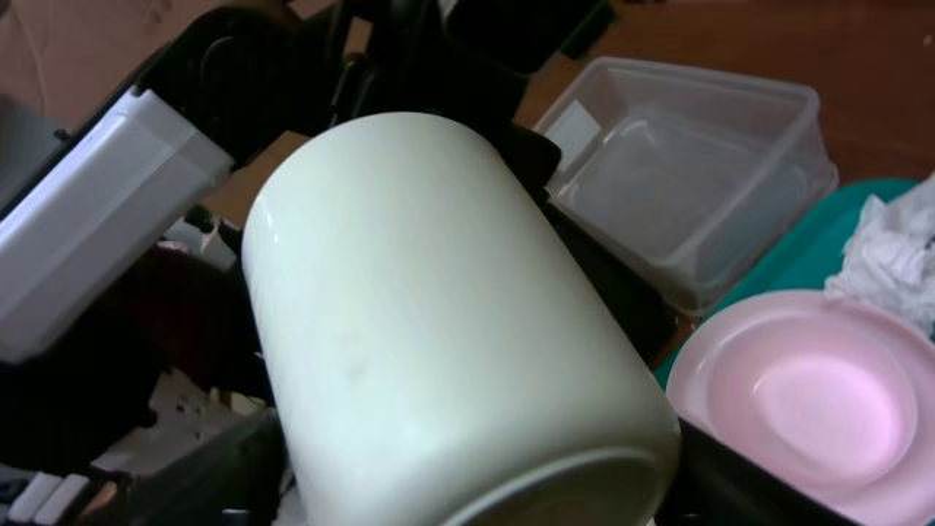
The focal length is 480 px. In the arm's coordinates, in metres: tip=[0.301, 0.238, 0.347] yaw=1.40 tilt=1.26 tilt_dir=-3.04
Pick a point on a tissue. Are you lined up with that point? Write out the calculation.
Tissue: at (891, 241)
Going straight down, the gripper lands at: (462, 435)
Gap right in the picture ≈ 0.136 m
Gap up in the picture ≈ 0.207 m
Picture right, in the arm's axes = (cos(yaw), sin(yaw)) = (cos(1.40), sin(1.40)) = (0.170, 0.985)
Picture up, in the arm's axes = (-sin(yaw), cos(yaw)) = (-0.985, 0.170)
Move = gap right * picture right + gap up * picture up = 0.136 * (0.170, 0.985) + 0.207 * (-0.985, 0.170) = (-0.181, 0.169) m
New position = tip + move = (0.301, 0.238) + (-0.181, 0.169) = (0.120, 0.407) m
Length of the move = sqrt((-0.181)^2 + 0.169^2) = 0.248 m
Lined up (within 0.02 m)? 0.248 >= 0.02, so no
